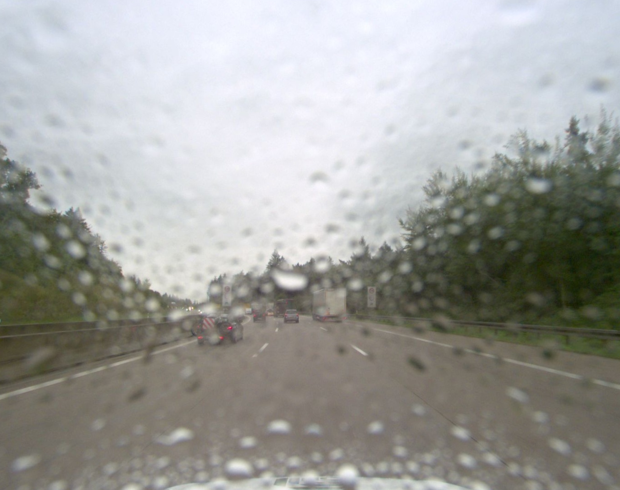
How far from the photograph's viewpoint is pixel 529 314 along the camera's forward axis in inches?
1105

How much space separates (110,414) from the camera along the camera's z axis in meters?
6.42

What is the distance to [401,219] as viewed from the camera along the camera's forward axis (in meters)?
50.3

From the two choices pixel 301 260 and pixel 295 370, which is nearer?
pixel 295 370

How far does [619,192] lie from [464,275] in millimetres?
13142

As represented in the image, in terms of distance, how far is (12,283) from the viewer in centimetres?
5279

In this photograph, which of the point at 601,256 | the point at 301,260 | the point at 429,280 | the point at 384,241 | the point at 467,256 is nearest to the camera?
the point at 601,256

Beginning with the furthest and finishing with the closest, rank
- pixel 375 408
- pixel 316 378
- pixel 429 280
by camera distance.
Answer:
1. pixel 429 280
2. pixel 316 378
3. pixel 375 408

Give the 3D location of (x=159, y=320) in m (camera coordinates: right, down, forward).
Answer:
(-6.07, 3.04, 17.60)

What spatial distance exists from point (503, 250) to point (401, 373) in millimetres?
27928

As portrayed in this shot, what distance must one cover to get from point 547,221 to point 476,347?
12.9 meters

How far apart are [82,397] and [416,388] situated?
20.3 ft

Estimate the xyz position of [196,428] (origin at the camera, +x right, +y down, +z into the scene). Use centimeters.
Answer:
(-151, 240, 559)

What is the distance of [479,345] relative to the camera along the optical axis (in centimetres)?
1734

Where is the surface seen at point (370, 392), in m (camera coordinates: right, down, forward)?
(1.11, 2.68, 7.90)

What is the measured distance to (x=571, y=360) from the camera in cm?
1229

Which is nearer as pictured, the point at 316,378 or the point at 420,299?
the point at 316,378

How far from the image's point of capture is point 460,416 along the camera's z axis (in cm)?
593

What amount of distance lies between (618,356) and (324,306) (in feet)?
128

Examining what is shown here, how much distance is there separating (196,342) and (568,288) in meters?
20.5

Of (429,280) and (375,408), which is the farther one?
(429,280)

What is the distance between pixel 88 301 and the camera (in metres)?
67.6

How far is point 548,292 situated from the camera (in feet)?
84.7
